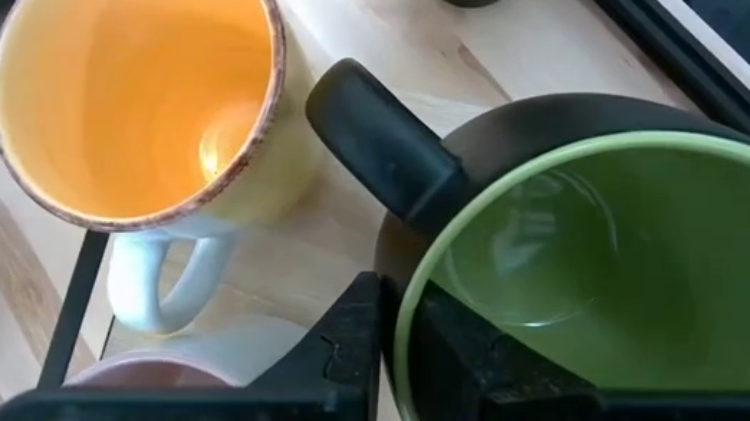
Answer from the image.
Rejecting the object shown higher in the frame, which of the dark green mug seen at (573, 283) or the handle seen at (372, 147) would be chosen?
=> The dark green mug
A helper must lay a rope straight from the camera to one object. Which requires the shortest rope, the handle seen at (372, 147) or the dark green mug seen at (573, 283)?
=> The handle
If the dark green mug seen at (573, 283) were mistakenly moved to exactly where the handle seen at (372, 147) is, would it shift to the right or left?
=> Left
For a person standing opposite the camera and facing it, which side of the dark green mug seen at (573, 283) is the handle seen at (372, 147) on from their point of view, left or right?
=> Right
If the camera faces along -z, as in OpenGL, which would have the smaller z coordinate, the dark green mug seen at (573, 283) or the handle seen at (372, 147)?
=> The dark green mug
